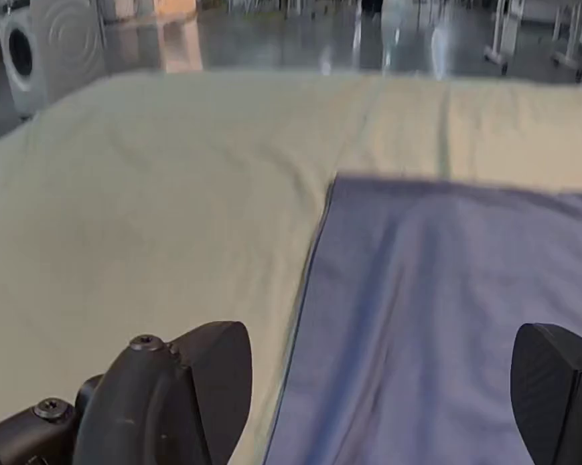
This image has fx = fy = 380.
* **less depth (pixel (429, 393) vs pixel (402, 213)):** pixel (429, 393)
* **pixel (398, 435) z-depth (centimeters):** 25.8
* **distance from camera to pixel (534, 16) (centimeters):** 411.4
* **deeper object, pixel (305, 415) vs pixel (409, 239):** pixel (409, 239)
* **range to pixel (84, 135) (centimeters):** 76.5
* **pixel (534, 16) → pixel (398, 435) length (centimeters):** 609.1
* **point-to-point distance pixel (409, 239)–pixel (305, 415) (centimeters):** 23.1
